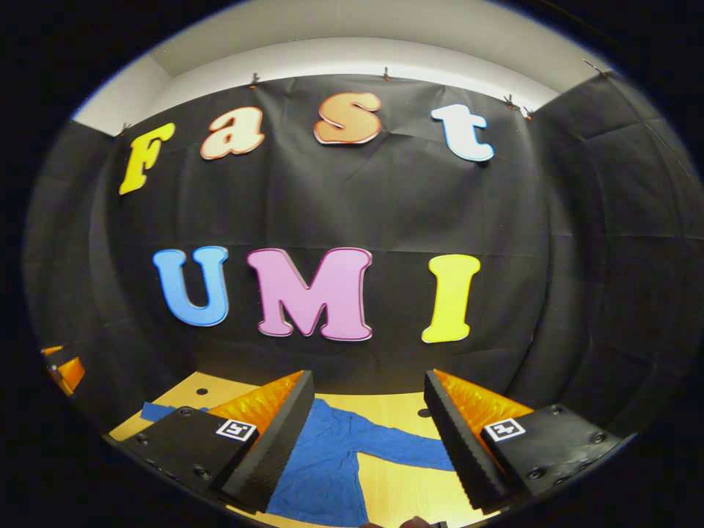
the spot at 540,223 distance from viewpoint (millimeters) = 613
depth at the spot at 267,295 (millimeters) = 649
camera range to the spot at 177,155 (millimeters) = 578
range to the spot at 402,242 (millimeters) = 623
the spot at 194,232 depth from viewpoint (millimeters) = 627
